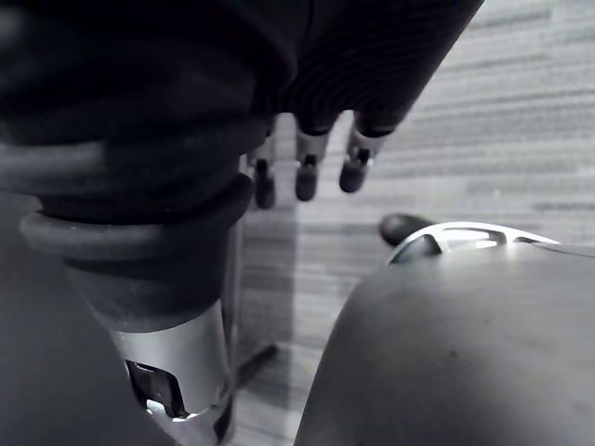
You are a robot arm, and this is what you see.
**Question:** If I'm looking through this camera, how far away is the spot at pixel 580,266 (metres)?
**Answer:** Looks like 0.118 metres.

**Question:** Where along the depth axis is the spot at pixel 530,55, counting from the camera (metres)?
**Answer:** 0.439 metres.

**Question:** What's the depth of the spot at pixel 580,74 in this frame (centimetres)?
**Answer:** 41.6 centimetres, roughly.

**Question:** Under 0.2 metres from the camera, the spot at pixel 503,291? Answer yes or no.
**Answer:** Yes

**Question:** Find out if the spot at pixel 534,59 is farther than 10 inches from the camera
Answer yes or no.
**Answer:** Yes

